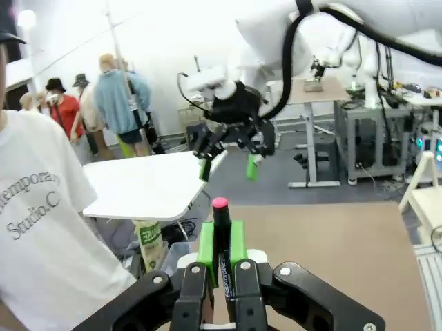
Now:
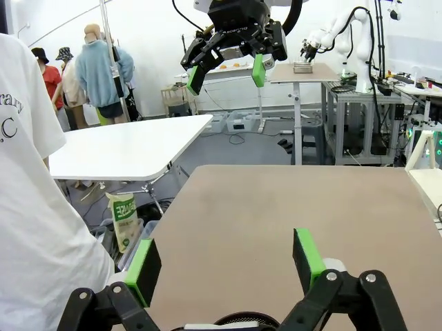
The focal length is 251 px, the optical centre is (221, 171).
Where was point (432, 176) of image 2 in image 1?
[433, 196]
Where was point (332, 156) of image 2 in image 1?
[345, 170]
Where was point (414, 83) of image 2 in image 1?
[422, 92]
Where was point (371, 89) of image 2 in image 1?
[379, 103]
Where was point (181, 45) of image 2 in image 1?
[195, 64]
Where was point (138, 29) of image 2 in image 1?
[151, 51]
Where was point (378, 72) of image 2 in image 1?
[386, 82]
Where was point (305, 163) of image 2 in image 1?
[319, 177]
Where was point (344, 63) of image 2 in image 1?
[354, 76]
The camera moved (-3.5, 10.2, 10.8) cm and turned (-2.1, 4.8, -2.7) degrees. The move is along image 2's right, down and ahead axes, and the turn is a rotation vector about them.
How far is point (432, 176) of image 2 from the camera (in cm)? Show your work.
Same point in image 1: (433, 196)
Lens distortion: too large to triangulate
Depth ≈ 80.8 cm
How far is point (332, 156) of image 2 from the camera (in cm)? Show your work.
Same point in image 1: (345, 170)
Lens distortion: too large to triangulate
Depth ≈ 225.2 cm
